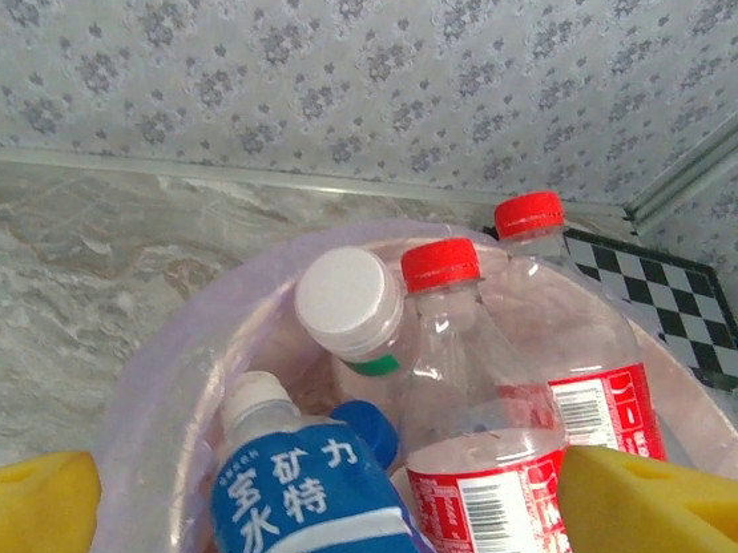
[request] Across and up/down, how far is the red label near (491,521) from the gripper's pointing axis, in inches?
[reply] right: 2.2, down: 2.9
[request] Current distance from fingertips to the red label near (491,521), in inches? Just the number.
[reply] 4.2
